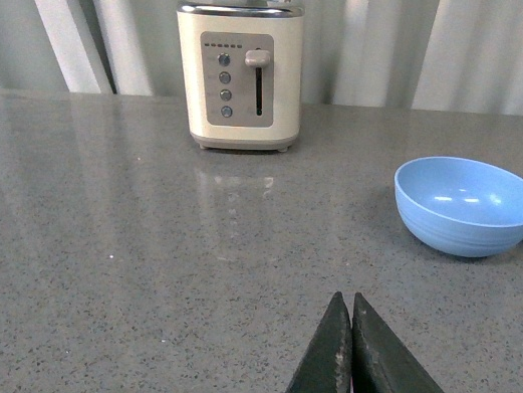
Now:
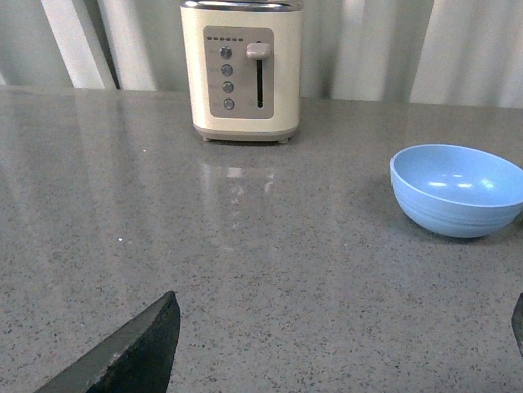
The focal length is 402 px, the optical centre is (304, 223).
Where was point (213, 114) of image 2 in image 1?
[210, 122]
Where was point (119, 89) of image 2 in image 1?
[115, 94]
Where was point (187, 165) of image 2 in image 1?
[183, 175]
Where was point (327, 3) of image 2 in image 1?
[329, 7]
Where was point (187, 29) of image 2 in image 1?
[184, 35]
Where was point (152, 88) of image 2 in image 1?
[148, 93]
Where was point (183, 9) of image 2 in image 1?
[180, 14]
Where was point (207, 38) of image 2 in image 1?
[204, 44]
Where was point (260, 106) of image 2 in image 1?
[259, 114]
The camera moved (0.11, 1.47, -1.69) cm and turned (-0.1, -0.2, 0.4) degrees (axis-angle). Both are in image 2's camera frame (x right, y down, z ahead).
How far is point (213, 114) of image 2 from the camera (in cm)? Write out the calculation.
Same point in image 1: (210, 122)
Lens distortion: small
Corrected for the turn = (210, 122) rotated by (0.1, 0.2, -0.4) degrees = (211, 122)
Shift in y = 122 − 114 = 8 px, too small to triangulate
Depth ≈ 53.0 cm
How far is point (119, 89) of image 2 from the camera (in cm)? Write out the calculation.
Same point in image 1: (115, 94)
Lens distortion: small
Corrected for the turn = (115, 94) rotated by (0.1, 0.2, -0.4) degrees = (116, 95)
Shift in y = 95 − 89 = 6 px, too small to triangulate
Depth ≈ 78.8 cm
